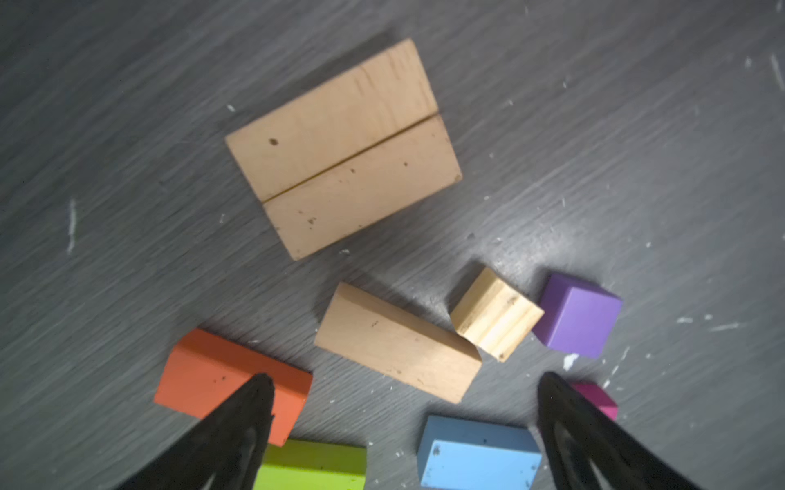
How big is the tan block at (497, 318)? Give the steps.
Physical span ~ 3.2 cm
Edge pixels: (465, 294), (522, 338)
Span in the image = sqrt((522 - 465)**2 + (338 - 294)**2) = 72 px
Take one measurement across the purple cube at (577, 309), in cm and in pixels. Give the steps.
Physical span ~ 3.2 cm
Edge pixels: (563, 351), (588, 282)
Span in the image = sqrt((588 - 563)**2 + (351 - 282)**2) = 73 px
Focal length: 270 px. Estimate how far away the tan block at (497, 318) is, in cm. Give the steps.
Distance = focal length * physical span / span in the image = 270 * 3.2 / 72 = 12.0 cm
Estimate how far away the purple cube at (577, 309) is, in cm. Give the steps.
Distance = focal length * physical span / span in the image = 270 * 3.2 / 73 = 11.8 cm
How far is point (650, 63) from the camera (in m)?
0.117
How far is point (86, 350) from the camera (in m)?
0.127
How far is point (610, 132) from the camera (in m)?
0.122
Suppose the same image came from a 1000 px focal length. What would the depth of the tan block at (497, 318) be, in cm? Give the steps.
Distance = focal length * physical span / span in the image = 1000 * 3.2 / 72 = 44.4 cm
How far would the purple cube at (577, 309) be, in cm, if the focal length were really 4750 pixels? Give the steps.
Distance = focal length * physical span / span in the image = 4750 * 3.2 / 73 = 208.2 cm
